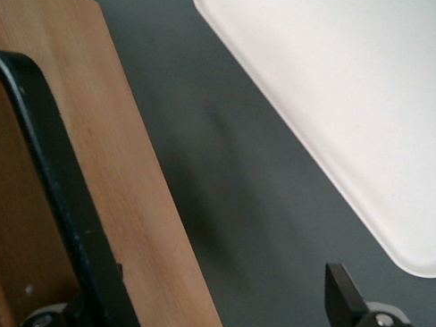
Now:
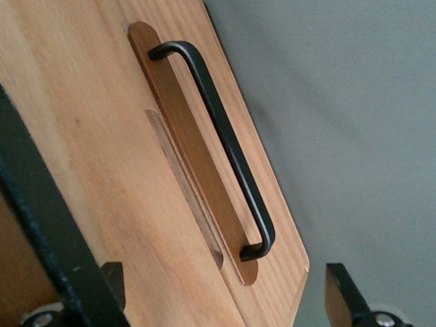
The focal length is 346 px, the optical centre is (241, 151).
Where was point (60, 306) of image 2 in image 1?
on the gripper
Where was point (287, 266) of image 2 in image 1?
out of view
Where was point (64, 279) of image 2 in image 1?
on the gripper
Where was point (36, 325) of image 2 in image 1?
on the gripper
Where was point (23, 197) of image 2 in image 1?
on the gripper
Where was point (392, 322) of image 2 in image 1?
on the gripper
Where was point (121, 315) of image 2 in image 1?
on the gripper
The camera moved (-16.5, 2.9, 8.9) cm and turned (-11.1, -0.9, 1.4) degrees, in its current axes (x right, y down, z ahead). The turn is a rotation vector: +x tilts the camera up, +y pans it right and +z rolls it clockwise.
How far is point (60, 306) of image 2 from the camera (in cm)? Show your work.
Match in image 1: it moves with the camera, so can't triangulate
Depth: about 10.2 cm
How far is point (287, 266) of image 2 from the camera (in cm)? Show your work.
Match in image 1: out of view, so can't triangulate
Depth: about 33.2 cm
